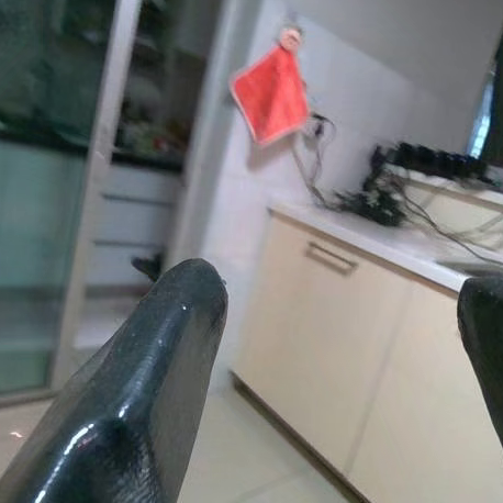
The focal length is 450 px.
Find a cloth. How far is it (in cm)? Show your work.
Pixel: (286, 101)
Edge pixels: (258, 63), (291, 132)
Span in pixels = sqrt((291 - 258)**2 + (132 - 63)**2) = 76 px
Physical span ~ 20.5 cm
Distance from the camera = focal length * physical span / span in pixels = 450 * 20.5 / 76 = 121.4 cm
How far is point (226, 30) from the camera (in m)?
1.26
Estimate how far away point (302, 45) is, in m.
1.25
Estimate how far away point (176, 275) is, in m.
0.09
